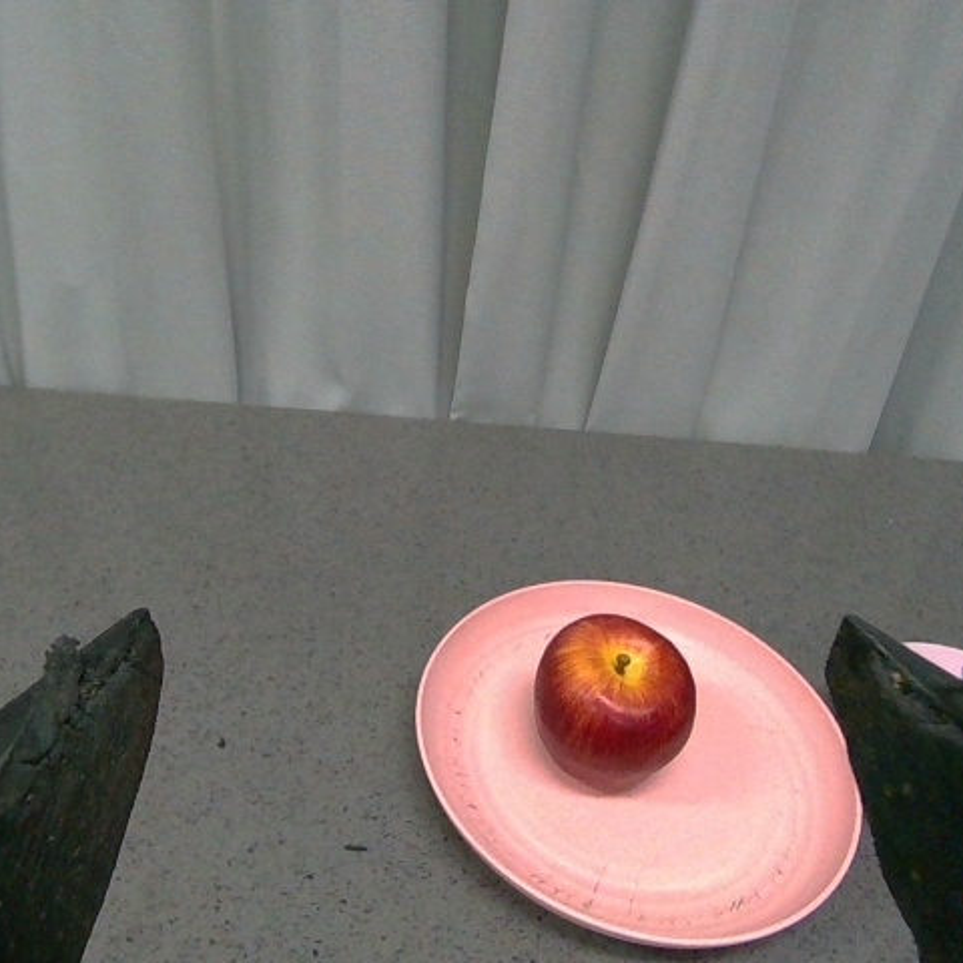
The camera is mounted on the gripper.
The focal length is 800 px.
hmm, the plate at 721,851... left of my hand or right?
right
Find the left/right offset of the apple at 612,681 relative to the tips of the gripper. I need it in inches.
right: 3.4 in
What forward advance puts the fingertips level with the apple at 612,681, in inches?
8.3 in
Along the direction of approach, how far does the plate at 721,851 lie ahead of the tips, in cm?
16.7 cm
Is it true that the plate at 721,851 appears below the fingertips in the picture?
yes
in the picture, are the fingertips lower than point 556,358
yes
